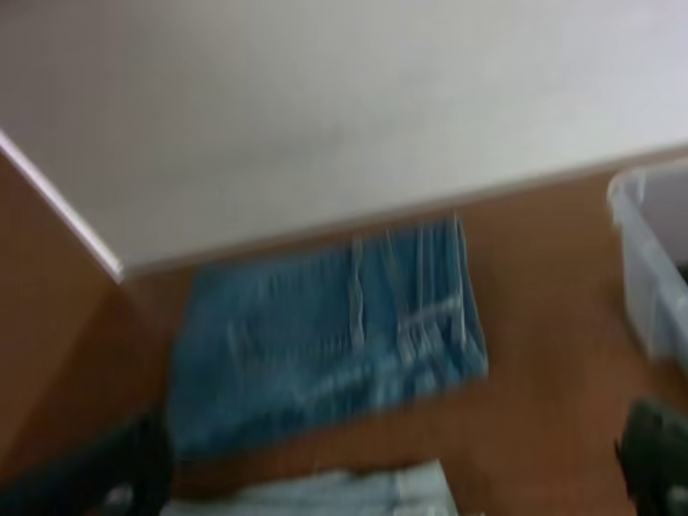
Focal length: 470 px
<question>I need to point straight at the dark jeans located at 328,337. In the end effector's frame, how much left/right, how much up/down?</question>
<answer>left by 2.7 inches; down by 7.4 inches</answer>
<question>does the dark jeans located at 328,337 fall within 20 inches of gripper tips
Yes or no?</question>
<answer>yes</answer>
